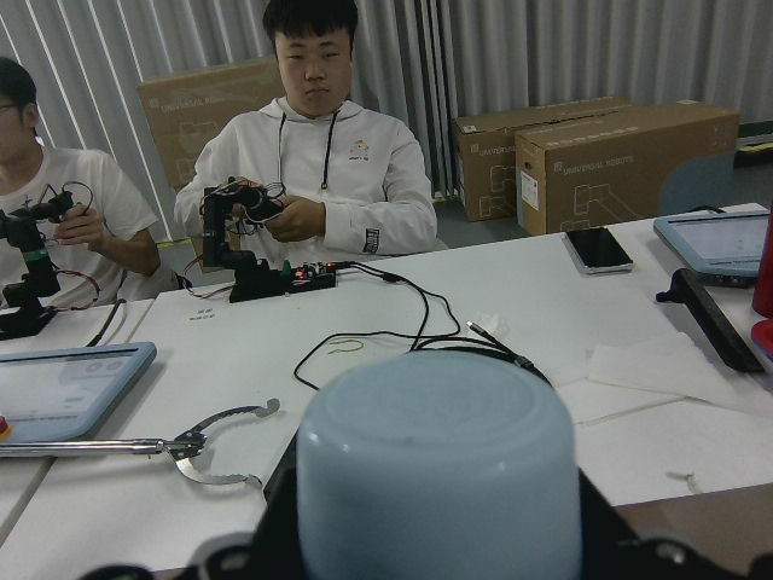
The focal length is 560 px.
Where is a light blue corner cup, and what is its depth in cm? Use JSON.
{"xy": [439, 468], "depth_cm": 9.3}
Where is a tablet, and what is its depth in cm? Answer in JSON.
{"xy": [57, 393], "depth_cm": 80.0}
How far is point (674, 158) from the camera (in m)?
2.54
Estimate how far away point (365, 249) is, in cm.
126.6
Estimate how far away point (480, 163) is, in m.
2.90
